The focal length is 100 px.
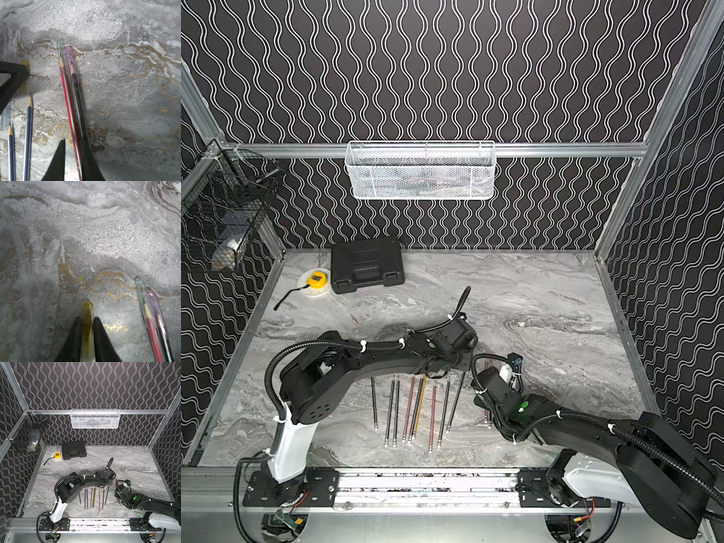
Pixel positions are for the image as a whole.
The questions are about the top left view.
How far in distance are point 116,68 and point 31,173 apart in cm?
16.2

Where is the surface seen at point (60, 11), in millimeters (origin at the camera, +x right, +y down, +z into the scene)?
(-45, -109, 142)

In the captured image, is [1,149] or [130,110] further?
[1,149]

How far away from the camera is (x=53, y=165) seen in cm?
6.3

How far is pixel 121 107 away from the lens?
0.11 metres

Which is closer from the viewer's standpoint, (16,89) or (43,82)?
(16,89)

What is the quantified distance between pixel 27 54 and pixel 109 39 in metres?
0.12

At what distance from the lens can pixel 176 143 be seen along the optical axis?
0.10 meters

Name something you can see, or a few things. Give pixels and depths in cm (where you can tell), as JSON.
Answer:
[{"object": "black pencil", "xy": [79, 102], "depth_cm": 11.7}, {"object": "red pencil", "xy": [70, 109], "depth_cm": 11.7}, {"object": "purple cover", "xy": [69, 53], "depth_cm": 12.6}, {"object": "clear cover", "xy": [59, 47]}, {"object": "loose bluish cover", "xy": [6, 115], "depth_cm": 14.4}]

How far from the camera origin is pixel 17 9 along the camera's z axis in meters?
0.17

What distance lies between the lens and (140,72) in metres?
0.11

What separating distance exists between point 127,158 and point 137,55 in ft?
0.31

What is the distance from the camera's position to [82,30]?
0.13m

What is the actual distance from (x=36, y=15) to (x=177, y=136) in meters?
0.23

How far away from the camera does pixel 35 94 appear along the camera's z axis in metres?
0.14

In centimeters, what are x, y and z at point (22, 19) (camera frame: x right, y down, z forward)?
(-12.2, -11.8, 16.1)

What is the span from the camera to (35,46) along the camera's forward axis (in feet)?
0.48
